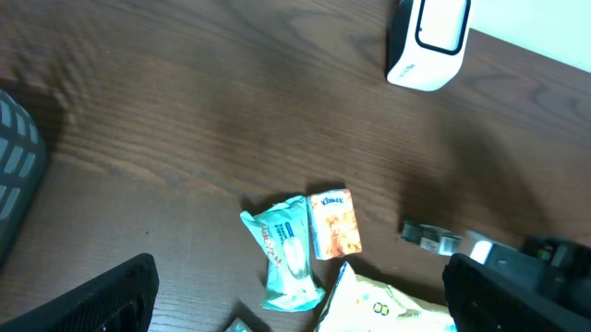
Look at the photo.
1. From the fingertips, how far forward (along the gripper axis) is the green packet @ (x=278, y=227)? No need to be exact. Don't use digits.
One hundred eighty-five millimetres.
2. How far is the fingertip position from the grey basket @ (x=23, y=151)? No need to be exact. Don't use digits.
Two hundred sixty-eight millimetres.
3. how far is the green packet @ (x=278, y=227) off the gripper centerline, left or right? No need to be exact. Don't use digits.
Left: twenty millimetres.
